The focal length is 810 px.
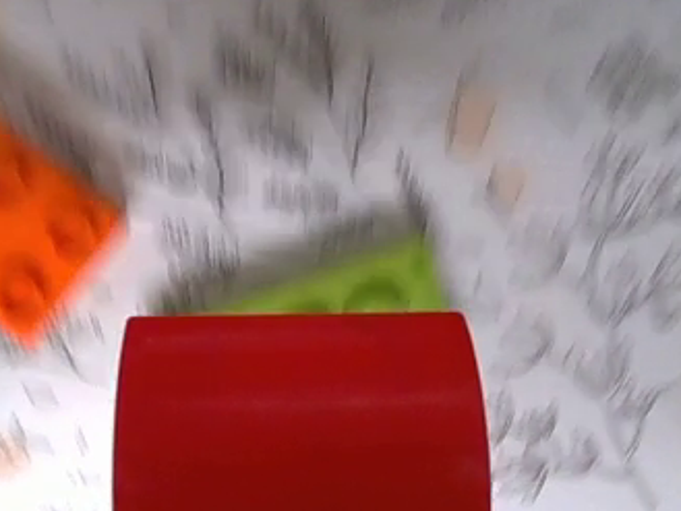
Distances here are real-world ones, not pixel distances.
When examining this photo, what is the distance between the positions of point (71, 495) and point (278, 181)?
8.7 cm

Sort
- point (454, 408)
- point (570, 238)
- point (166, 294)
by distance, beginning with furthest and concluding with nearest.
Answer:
point (570, 238), point (166, 294), point (454, 408)

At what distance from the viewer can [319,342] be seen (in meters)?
0.074

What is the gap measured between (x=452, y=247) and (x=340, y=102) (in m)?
0.043

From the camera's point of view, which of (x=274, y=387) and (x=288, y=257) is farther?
(x=288, y=257)

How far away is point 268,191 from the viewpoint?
7.06 inches

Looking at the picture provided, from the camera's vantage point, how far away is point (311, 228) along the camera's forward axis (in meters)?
0.183

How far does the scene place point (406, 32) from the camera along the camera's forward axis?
180 mm

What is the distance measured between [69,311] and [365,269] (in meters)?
0.066

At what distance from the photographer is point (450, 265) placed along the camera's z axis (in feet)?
0.634

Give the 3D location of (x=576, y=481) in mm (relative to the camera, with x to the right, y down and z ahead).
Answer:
(62, 60, 214)

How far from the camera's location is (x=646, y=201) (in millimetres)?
203

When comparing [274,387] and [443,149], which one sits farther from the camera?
[443,149]

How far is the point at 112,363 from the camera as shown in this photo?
0.584ft

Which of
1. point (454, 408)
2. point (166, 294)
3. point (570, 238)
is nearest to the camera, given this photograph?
point (454, 408)

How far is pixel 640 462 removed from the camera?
218 millimetres

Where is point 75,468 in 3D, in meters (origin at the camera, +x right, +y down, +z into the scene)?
(-0.061, 0.049, 0.181)

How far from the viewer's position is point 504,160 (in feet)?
0.628

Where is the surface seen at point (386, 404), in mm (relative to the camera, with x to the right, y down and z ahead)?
(4, 13, 69)

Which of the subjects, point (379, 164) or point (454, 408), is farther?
point (379, 164)

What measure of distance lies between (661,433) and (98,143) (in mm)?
161

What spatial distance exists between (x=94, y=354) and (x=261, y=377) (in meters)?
0.118

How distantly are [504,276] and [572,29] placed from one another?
2.29 inches
